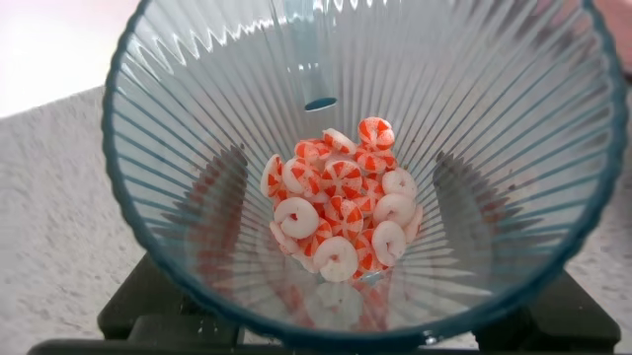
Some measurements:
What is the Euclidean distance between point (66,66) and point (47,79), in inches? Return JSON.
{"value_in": 1.1}
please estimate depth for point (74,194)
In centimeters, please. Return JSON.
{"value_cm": 28.6}
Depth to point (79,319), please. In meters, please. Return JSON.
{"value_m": 0.244}
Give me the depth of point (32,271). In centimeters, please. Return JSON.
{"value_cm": 26.8}
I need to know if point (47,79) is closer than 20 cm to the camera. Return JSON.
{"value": false}
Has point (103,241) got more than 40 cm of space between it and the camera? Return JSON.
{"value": false}
